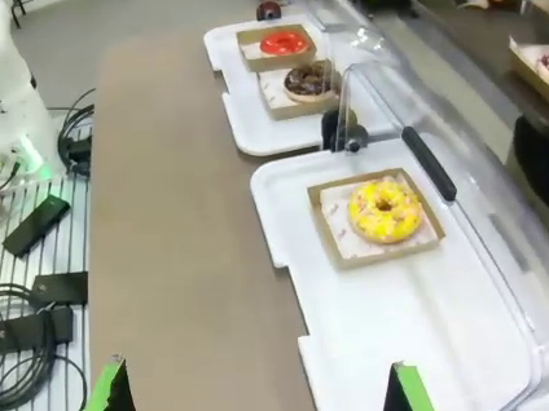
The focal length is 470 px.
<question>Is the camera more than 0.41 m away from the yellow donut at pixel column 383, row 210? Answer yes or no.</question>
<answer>yes</answer>
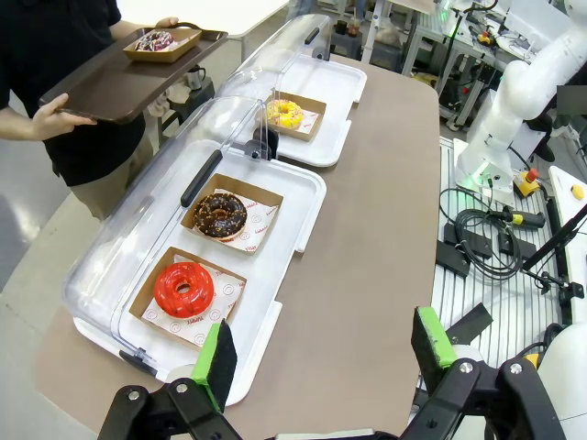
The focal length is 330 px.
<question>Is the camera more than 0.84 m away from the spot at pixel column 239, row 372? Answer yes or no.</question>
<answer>no</answer>
